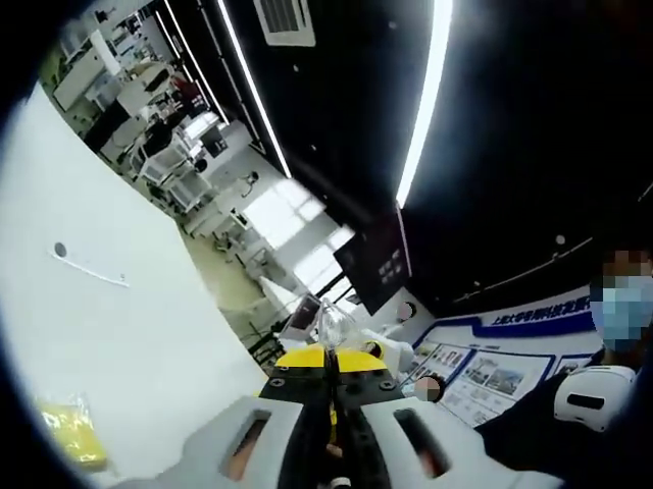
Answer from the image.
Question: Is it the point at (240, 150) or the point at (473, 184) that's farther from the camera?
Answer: point at (240, 150)

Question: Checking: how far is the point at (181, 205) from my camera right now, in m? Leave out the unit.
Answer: 2.51

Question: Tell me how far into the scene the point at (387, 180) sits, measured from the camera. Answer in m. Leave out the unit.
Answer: 2.93

